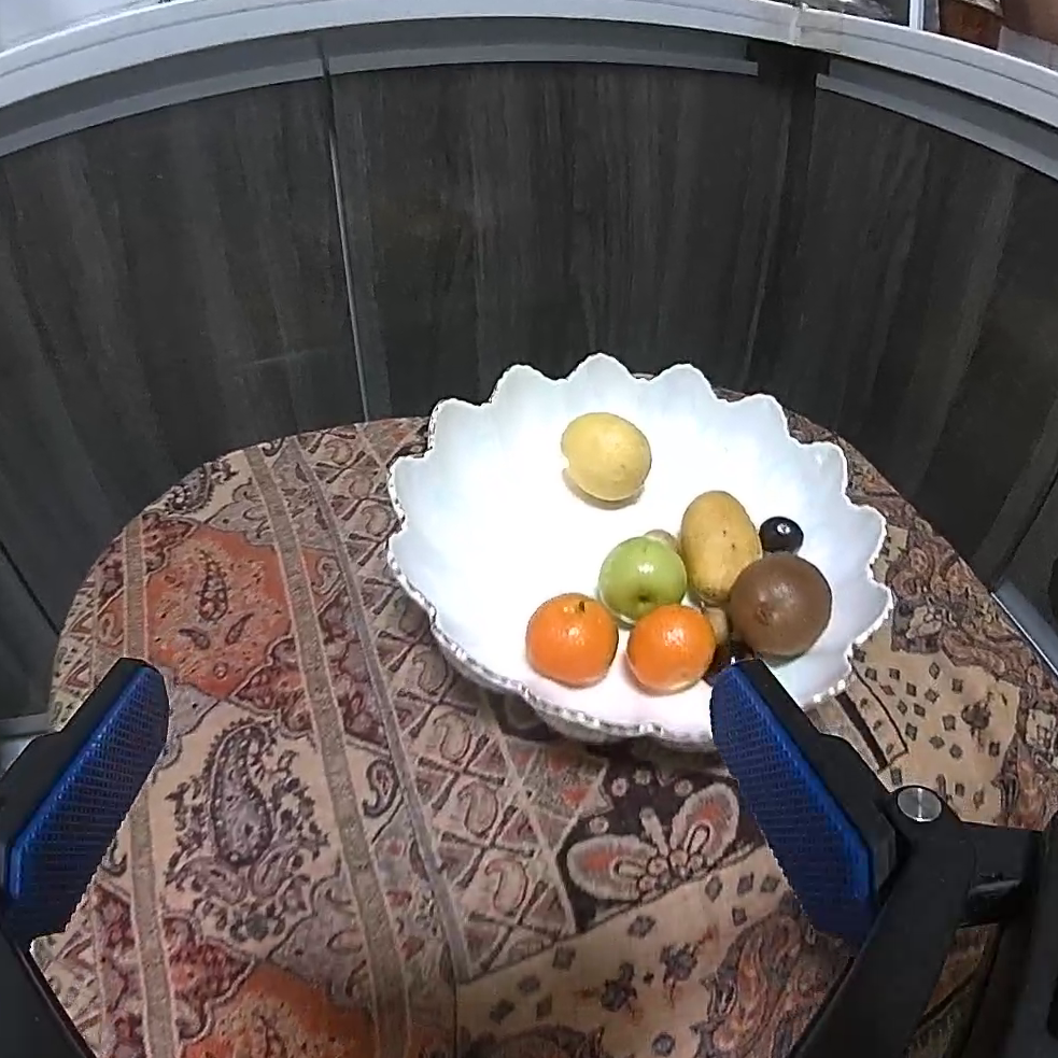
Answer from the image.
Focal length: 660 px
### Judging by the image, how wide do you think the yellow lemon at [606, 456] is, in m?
Roughly 0.055 m.

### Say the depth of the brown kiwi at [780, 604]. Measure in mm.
Roughly 290 mm.

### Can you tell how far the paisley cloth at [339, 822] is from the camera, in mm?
Roughly 278 mm.

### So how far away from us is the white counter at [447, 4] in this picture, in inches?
Roughly 15.1 in.

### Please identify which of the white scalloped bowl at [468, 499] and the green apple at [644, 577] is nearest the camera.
The green apple.

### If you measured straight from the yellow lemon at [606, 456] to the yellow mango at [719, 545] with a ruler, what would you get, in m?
Roughly 0.091 m.

